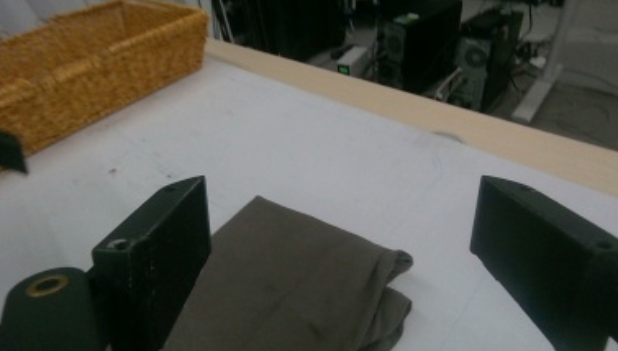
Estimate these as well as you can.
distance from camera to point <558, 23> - 1.375 metres
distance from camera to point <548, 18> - 2.111 metres
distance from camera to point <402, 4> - 2.225 metres
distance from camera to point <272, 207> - 0.323 metres
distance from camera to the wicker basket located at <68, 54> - 0.682 metres
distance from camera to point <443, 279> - 0.248 metres
